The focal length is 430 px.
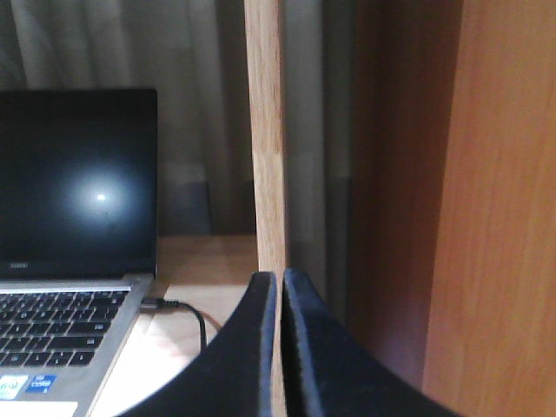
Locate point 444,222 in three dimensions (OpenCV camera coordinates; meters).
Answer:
(0.133, 0.022, 0.352)

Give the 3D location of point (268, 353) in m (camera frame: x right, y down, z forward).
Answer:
(-0.002, 0.028, 0.077)

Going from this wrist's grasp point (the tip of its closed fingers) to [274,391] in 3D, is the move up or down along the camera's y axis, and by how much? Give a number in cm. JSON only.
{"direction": "down", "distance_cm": 7.8}

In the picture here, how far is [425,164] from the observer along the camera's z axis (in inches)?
16.19

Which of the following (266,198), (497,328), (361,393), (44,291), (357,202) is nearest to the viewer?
(361,393)

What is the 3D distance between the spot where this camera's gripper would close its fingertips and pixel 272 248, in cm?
15.7

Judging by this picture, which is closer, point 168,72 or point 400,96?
point 400,96

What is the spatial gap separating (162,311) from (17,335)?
12.5cm

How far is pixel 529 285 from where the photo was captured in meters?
0.292

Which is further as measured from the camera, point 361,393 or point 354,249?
point 354,249

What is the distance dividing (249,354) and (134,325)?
1.224 ft

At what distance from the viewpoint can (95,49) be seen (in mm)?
602

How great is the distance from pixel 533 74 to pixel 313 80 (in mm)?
372

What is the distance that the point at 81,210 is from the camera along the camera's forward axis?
490 millimetres

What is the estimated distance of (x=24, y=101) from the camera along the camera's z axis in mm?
507

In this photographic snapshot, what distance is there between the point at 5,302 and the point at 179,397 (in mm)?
463

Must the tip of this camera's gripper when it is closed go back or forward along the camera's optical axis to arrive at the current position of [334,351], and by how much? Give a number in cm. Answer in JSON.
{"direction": "back", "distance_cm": 4.2}

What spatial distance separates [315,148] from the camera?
26.24 inches

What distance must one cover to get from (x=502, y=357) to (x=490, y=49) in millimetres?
226

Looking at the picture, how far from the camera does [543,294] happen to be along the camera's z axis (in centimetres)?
28.2

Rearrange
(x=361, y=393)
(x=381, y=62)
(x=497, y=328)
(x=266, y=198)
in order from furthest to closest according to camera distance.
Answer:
(x=381, y=62) → (x=497, y=328) → (x=266, y=198) → (x=361, y=393)

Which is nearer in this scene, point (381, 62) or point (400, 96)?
point (400, 96)

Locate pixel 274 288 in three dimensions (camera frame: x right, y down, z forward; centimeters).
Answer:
(-0.1, 2.2, 10.4)

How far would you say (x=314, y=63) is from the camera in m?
0.611

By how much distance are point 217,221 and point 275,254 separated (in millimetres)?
353

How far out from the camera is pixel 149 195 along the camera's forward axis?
19.36 inches

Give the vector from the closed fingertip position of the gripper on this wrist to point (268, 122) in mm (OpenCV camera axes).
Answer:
(-7, -73, 132)
